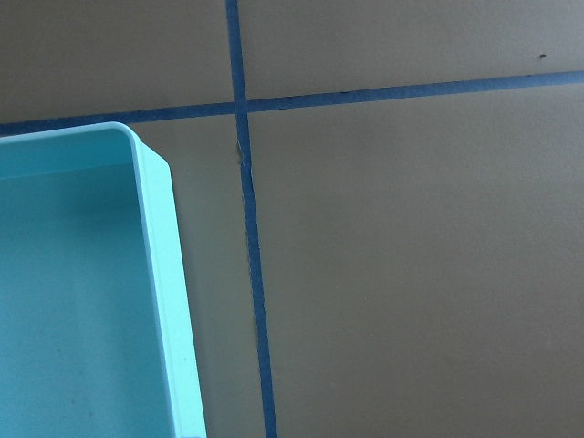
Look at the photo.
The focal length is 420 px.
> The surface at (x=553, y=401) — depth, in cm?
37.2 cm
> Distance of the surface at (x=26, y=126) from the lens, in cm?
36.0 cm
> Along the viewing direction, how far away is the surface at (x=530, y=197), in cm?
36.7 cm
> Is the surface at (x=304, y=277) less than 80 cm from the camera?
yes
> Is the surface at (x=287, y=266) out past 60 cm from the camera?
no
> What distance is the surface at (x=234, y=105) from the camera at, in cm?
36.2 cm
